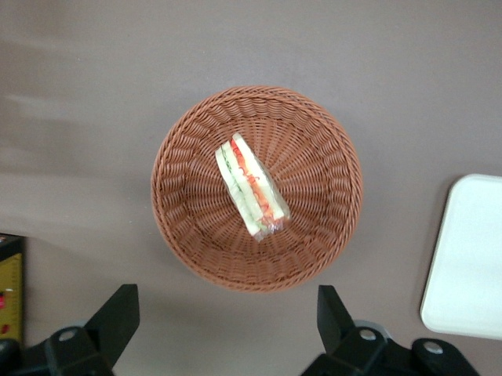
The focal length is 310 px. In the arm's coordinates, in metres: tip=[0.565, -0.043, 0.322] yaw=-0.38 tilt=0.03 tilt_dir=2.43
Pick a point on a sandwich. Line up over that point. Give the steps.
Sandwich: at (263, 211)
Spot straight below the gripper: (246, 210)
Error right in the image ~ 0.021 m
Error up in the image ~ 0.000 m
Image right, in the arm's axes = (cos(yaw), sin(yaw)) = (cos(-0.38), sin(-0.38)) = (0.929, -0.371)
Image up, in the arm's axes = (-sin(yaw), cos(yaw)) = (0.371, 0.929)
Move = error right * image right + error up * image up = 0.021 * (0.929, -0.371) + 0.000 * (0.371, 0.929) = (0.020, -0.008) m
New position = tip + move = (0.565, -0.043) + (0.020, -0.008) = (0.585, -0.051) m
Length of the move = sqrt(0.020**2 + (-0.008)**2) = 0.022 m
Lined up to begin with (within 0.02 m)? 0.022 >= 0.02, so no
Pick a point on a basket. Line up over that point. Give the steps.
Basket: at (302, 145)
Spot straight below the gripper: (246, 210)
Error right in the image ~ 0.079 m
Error up in the image ~ 0.075 m
Image right, in the arm's axes = (cos(yaw), sin(yaw)) = (cos(-0.38), sin(-0.38)) = (0.929, -0.371)
Image up, in the arm's axes = (-sin(yaw), cos(yaw)) = (0.371, 0.929)
Move = error right * image right + error up * image up = 0.079 * (0.929, -0.371) + 0.075 * (0.371, 0.929) = (0.101, 0.040) m
New position = tip + move = (0.565, -0.043) + (0.101, 0.040) = (0.666, -0.003) m
Length of the move = sqrt(0.101**2 + 0.040**2) = 0.109 m
Lined up to begin with (within 0.02 m)? 0.109 >= 0.02, so no
